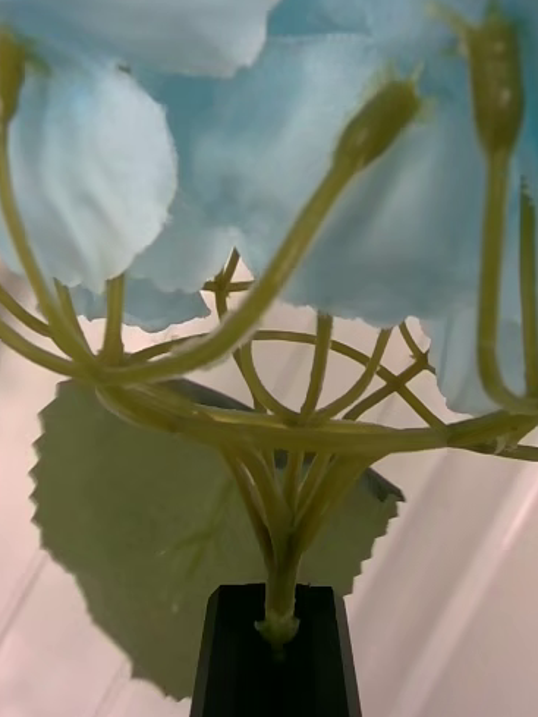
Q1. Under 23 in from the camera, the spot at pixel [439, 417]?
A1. yes

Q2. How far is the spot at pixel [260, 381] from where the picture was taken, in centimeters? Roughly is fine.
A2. 27 cm

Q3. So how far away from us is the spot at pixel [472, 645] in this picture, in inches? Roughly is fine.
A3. 12 in

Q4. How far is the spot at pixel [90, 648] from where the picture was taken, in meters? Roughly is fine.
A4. 0.28 m

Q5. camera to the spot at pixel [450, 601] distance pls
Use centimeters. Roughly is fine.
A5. 29 cm

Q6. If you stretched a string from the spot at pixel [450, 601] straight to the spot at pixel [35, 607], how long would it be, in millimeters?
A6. 199 mm

